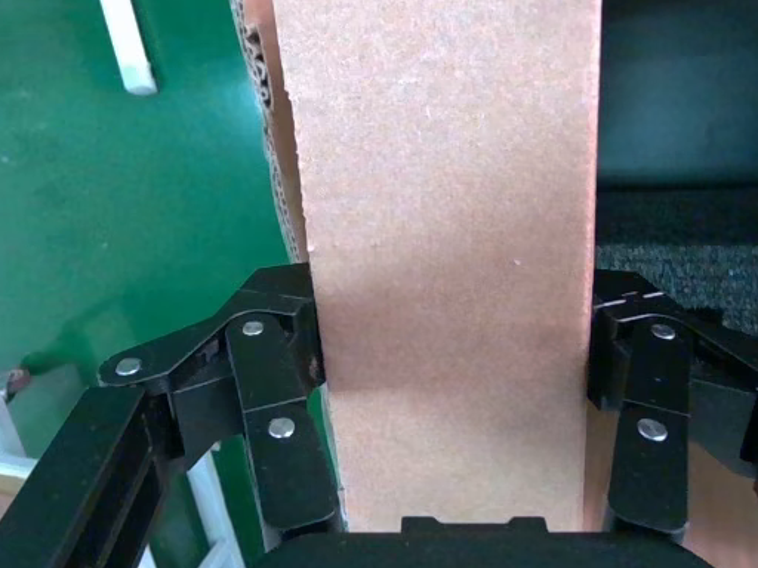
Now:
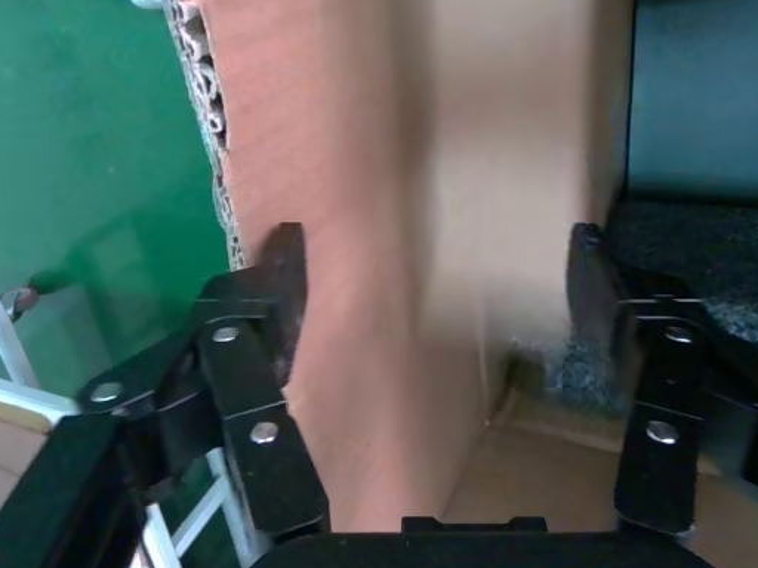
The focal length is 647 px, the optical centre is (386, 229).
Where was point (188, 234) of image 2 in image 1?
[180, 303]
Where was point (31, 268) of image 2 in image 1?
[23, 350]
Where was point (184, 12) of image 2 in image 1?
[247, 30]
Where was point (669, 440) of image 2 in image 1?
on the gripper
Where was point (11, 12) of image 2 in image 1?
[11, 105]
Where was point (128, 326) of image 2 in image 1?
hidden
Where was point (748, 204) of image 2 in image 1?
[635, 188]
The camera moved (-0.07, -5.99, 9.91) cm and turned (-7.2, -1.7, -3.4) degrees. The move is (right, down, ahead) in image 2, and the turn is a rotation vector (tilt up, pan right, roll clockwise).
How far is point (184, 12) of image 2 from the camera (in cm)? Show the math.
In image 1: (247, 30)
Lens distortion: small
With the camera's turn undone = (247, 30) rotated by (7.2, 1.7, 3.4) degrees = (276, -69)
Disparity in x = 276 - 184 = 92 px
Pixels from centre = 276 - 386 = -110 px
Depth = (focal length * move right - pixels from centre * move ahead) / disparity = (647 * (-0.07) - (-110) * 9.91) / 92 = (-45.29 - (-1090.1)) / 92 = 1044.81 / 92 = 11.4 cm
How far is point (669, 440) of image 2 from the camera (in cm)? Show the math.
In image 1: it moves with the camera, so can't triangulate
Depth ≈ 9.3 cm
